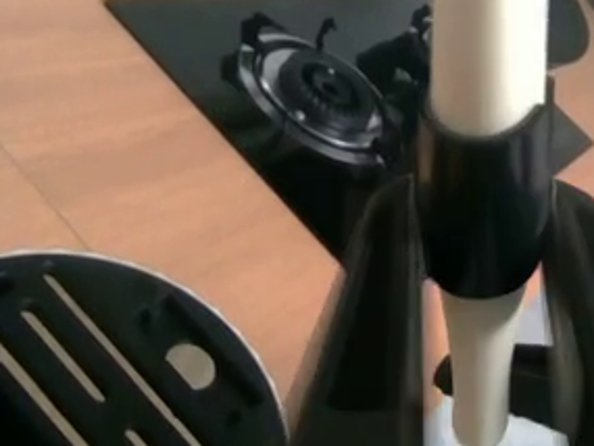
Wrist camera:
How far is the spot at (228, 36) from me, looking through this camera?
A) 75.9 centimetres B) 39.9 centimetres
A) 75.9 centimetres
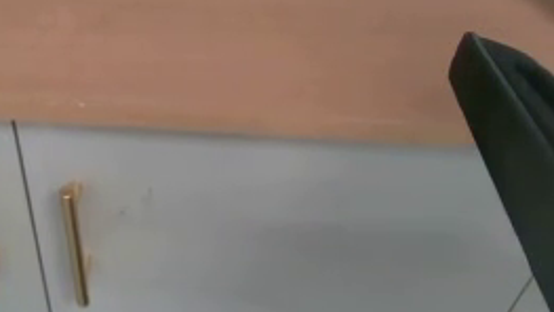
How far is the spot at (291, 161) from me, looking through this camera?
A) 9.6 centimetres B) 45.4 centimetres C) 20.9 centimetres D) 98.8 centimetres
B) 45.4 centimetres
